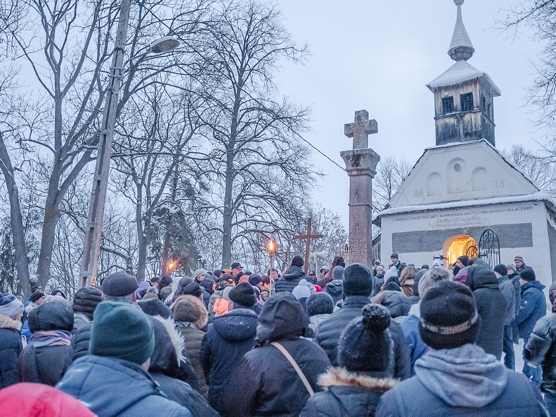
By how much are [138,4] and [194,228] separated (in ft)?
32.0

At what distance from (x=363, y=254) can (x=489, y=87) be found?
1984cm

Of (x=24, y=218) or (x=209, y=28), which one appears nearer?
(x=209, y=28)

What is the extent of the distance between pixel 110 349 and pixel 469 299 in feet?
4.75

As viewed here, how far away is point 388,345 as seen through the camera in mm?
2657

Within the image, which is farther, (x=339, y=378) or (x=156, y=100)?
(x=156, y=100)

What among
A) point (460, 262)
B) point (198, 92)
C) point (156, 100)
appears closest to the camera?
point (460, 262)

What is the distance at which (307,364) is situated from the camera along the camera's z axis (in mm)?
3367

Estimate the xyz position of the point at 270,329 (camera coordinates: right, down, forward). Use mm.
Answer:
(-46, 727, 3426)

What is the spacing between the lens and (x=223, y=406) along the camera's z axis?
3.58 m

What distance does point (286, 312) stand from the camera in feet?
11.3

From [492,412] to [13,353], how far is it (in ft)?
14.3

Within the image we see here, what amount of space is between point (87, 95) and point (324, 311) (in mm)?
11531

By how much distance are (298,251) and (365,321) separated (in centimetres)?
2739

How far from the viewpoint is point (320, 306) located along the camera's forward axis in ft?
17.1

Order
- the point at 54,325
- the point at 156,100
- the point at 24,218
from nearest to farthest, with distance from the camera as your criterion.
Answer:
the point at 54,325 → the point at 156,100 → the point at 24,218

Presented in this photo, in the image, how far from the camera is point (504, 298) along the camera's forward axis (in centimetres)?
595

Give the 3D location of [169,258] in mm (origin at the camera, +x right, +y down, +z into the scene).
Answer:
(-4184, 1922, 21920)

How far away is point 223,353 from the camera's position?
4.30 m

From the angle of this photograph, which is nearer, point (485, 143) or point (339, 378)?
point (339, 378)

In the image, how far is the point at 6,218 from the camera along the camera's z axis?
24922 mm

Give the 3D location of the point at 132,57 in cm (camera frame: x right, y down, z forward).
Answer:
(-353, -367, 1386)

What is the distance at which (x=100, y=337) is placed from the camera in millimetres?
2195
